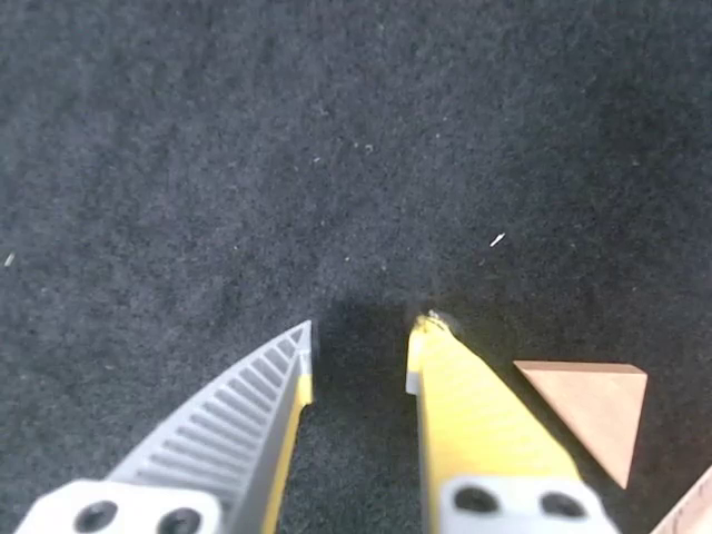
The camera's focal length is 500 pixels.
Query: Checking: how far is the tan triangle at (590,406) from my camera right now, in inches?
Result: Estimated at 5.2 in.
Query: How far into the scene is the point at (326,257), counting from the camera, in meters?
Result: Estimated at 0.127 m.
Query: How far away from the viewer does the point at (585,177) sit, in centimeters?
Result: Maybe 12.7 cm.
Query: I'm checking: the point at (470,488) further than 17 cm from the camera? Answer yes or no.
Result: no
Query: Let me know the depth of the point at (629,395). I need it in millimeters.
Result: The depth is 131 mm.
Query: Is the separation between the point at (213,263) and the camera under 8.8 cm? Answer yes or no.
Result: no
